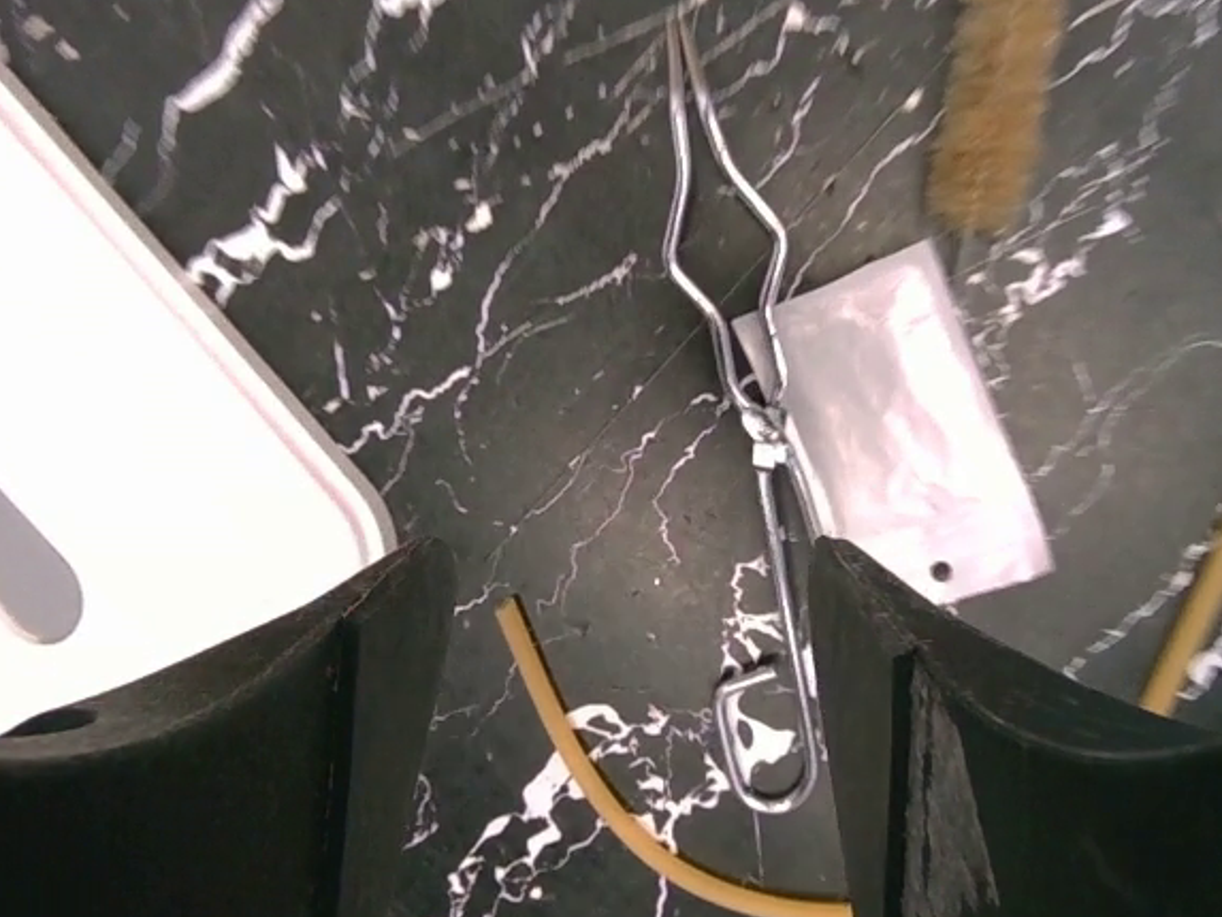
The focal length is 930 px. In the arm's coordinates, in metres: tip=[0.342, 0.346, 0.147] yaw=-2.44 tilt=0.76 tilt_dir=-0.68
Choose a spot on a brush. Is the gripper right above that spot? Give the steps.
Brush: pixel (982, 203)
Where the gripper would land: (719, 447)
Offset right in the image ≈ 0.070 m
Offset up in the image ≈ 0.067 m
Image right, in the arm's axes = (cos(yaw), sin(yaw)) = (cos(-2.44), sin(-2.44)) = (-0.764, -0.645)
Image up, in the arm's axes = (-sin(yaw), cos(yaw)) = (0.645, -0.764)
Move = offset right * image right + offset up * image up = 0.070 * (-0.764, -0.645) + 0.067 * (0.645, -0.764) = (-0.010, -0.096) m
Target = tip + move = (0.342, 0.346) + (-0.010, -0.096) = (0.332, 0.250) m
Distance to move = sqrt((-0.010)^2 + (-0.096)^2) = 0.097 m
Lined up (within 0.02 m)? 0.097 >= 0.02, so no
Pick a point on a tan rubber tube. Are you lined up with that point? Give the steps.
Tan rubber tube: pixel (781, 907)
Where the gripper would land: (719, 447)
Offset right in the image ≈ 0.020 m
Offset up in the image ≈ -0.150 m
Image right, in the arm's axes = (cos(yaw), sin(yaw)) = (cos(-2.44), sin(-2.44)) = (-0.764, -0.645)
Image up, in the arm's axes = (-sin(yaw), cos(yaw)) = (0.645, -0.764)
Move = offset right * image right + offset up * image up = 0.020 * (-0.764, -0.645) + (-0.150) * (0.645, -0.764) = (-0.112, 0.102) m
Target = tip + move = (0.342, 0.346) + (-0.112, 0.102) = (0.230, 0.448) m
Distance to move = sqrt((-0.112)^2 + 0.102^2) = 0.151 m
Lined up (within 0.02 m)? 0.151 >= 0.02, so no
